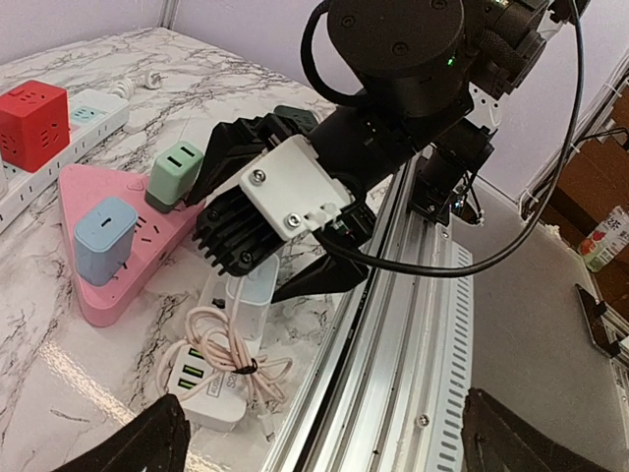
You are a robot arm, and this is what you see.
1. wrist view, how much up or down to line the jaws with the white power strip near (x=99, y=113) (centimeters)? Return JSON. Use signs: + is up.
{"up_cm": 9.5}
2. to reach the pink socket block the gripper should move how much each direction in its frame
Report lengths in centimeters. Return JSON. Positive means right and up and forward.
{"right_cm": -18.9, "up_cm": 3.7, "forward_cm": 15.4}
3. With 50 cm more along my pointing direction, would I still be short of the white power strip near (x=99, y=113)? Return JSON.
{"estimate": false}
